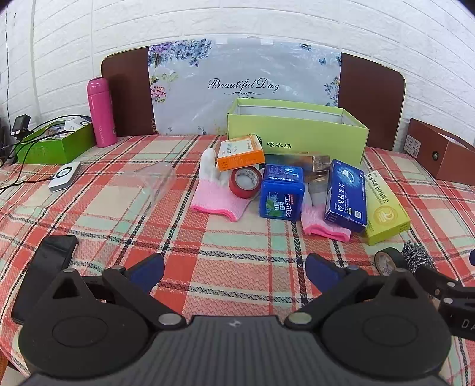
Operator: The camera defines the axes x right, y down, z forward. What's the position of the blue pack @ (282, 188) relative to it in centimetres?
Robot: (5.8, -1.5, 26.0)
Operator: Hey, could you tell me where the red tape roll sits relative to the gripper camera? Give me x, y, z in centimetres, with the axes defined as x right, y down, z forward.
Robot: (2.2, -1.4, 31.1)
